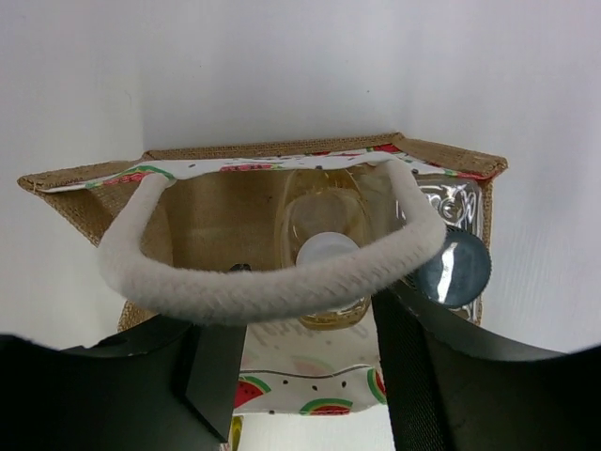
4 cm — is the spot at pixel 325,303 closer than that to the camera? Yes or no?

no

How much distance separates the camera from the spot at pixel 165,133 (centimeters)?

Depth: 31.0 cm.

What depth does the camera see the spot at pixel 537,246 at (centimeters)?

The camera is 34.2 cm from the spot at pixel 537,246.

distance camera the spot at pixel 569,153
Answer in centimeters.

It's 32.9 cm away.

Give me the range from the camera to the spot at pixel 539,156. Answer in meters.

0.328 m or so.

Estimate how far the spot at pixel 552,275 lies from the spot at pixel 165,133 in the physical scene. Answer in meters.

About 0.379 m apart.

